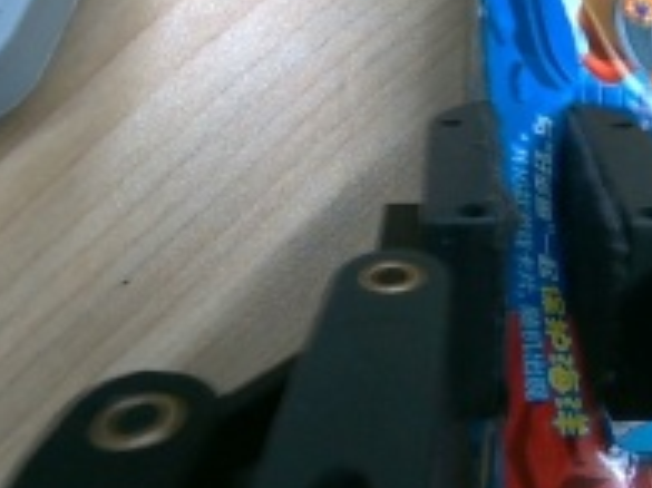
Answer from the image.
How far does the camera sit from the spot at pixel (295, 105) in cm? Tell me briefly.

Around 13.2 centimetres.

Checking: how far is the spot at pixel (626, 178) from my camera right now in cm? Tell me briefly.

Around 7.8 centimetres.

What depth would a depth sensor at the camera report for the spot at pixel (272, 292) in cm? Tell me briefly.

Roughly 11.9 centimetres.

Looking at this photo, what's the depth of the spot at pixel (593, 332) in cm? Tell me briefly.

7.9 centimetres or so.

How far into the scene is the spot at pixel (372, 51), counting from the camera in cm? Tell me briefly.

Estimated at 13.8 centimetres.

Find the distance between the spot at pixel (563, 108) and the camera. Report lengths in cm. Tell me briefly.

About 9.6 centimetres.

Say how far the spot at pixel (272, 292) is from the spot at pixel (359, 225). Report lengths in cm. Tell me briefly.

Somewhere around 1.8 centimetres.

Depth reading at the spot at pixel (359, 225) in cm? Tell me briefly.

Approximately 12.5 centimetres.

